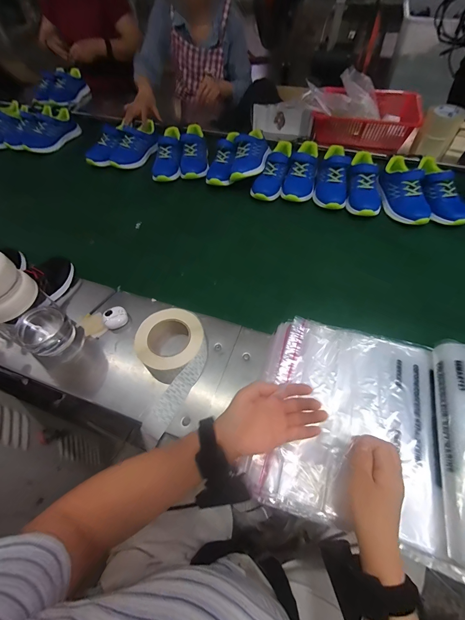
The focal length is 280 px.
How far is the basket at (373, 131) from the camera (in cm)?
97.8
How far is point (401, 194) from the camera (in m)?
0.74
